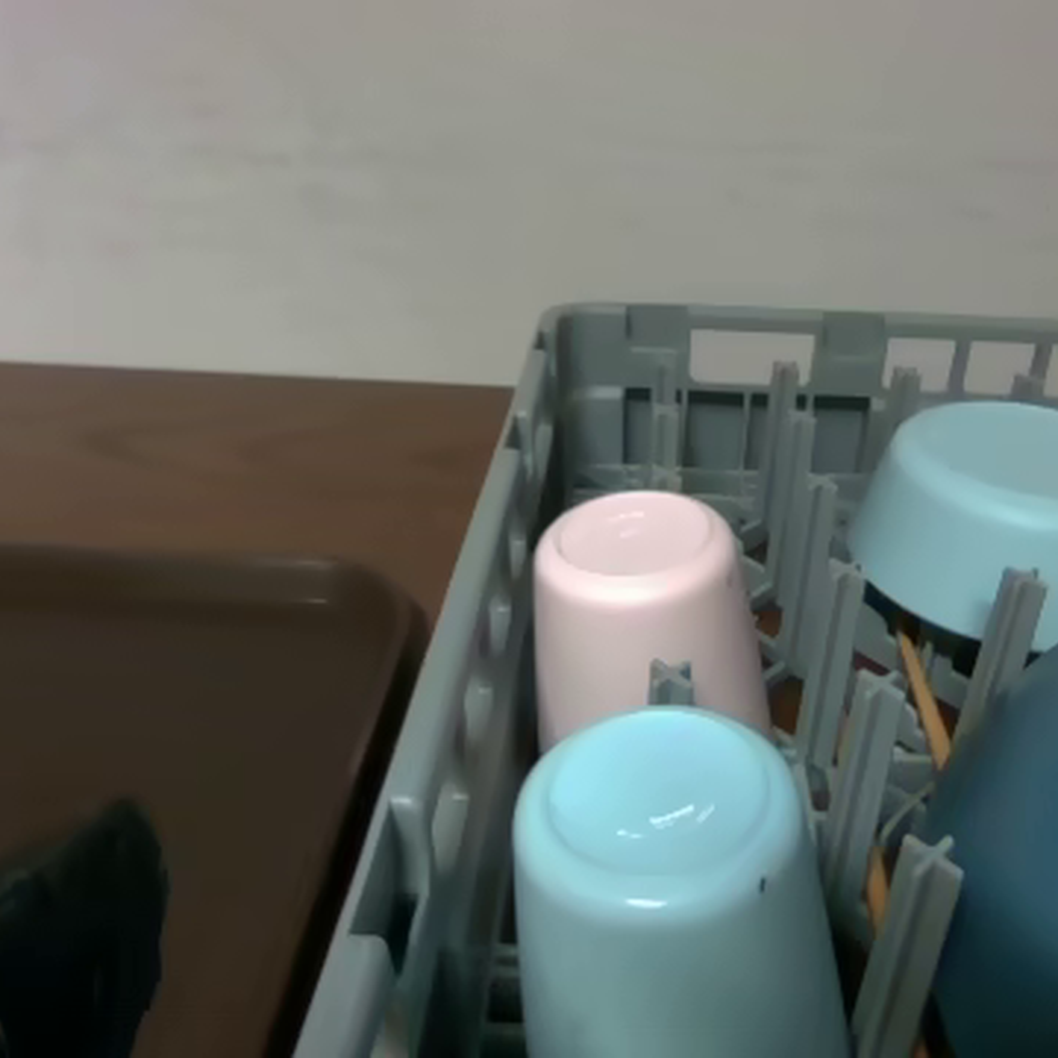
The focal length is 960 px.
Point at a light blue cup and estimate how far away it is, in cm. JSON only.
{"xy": [665, 865], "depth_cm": 17.0}
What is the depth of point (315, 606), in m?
0.409
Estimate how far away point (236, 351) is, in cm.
62.8
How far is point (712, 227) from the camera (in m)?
0.560
